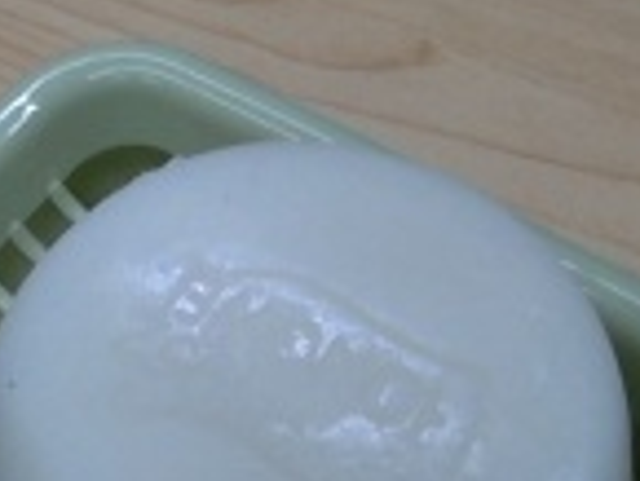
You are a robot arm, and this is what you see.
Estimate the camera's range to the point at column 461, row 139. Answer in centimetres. 17.1
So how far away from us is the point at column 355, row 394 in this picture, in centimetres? 8.8
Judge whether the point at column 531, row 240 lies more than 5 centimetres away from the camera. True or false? True
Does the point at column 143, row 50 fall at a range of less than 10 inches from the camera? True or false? True
